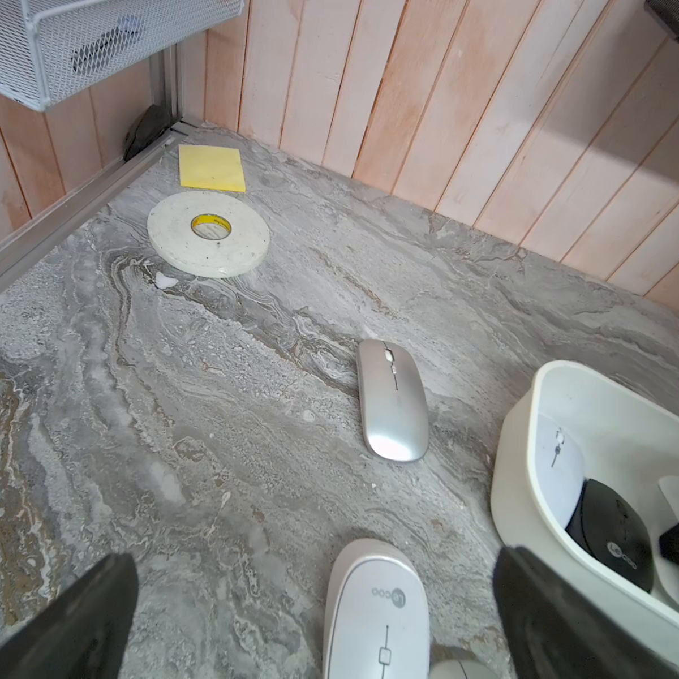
EE-frame vertical error the tape roll located at (207, 235): up: 0.006 metres
end effector to the tape roll located at (207, 235) axial: 0.342 metres
lateral correction for the black mouse located at (611, 529): right
TCP approach offset of the silver mouse located at (395, 410): 0.181 metres
the tape roll located at (207, 235) left-right relation to gripper: left
the black mouse located at (611, 529) z distance from camera: 0.270 metres
the silver mouse located at (395, 410) left or right of hand: right
